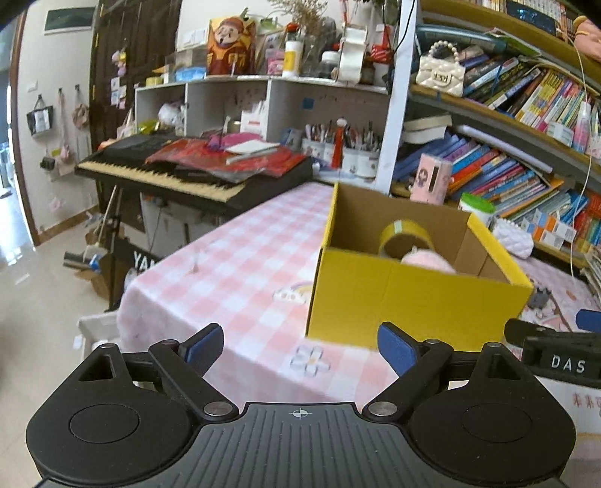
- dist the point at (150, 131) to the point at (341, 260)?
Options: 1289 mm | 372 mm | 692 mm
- 1289 mm
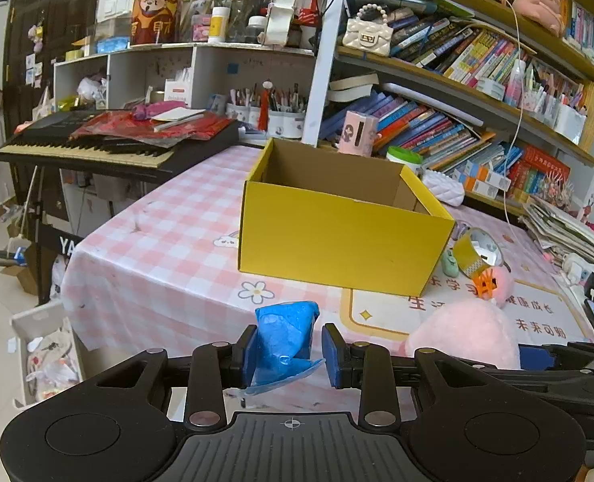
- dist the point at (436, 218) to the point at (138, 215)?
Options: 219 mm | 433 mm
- 433 mm
